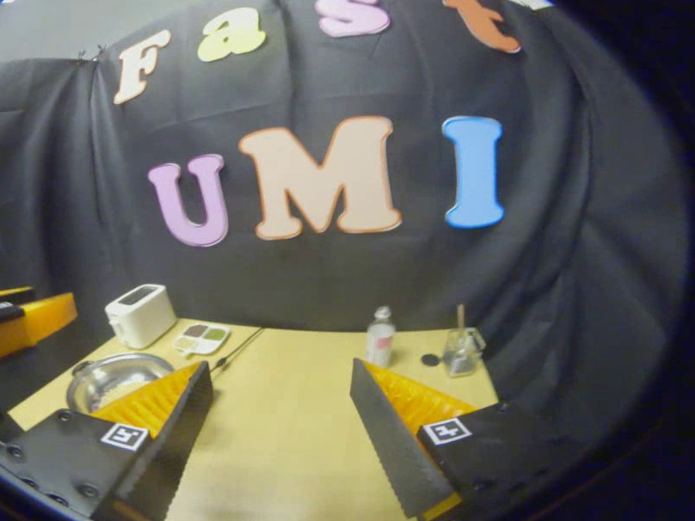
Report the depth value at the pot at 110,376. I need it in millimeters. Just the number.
409
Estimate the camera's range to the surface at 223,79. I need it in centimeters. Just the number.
51.2
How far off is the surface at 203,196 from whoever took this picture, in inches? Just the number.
25.6
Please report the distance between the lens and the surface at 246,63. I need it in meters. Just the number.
0.492
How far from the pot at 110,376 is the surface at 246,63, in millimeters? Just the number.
947
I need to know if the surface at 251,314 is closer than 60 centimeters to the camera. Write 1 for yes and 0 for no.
0
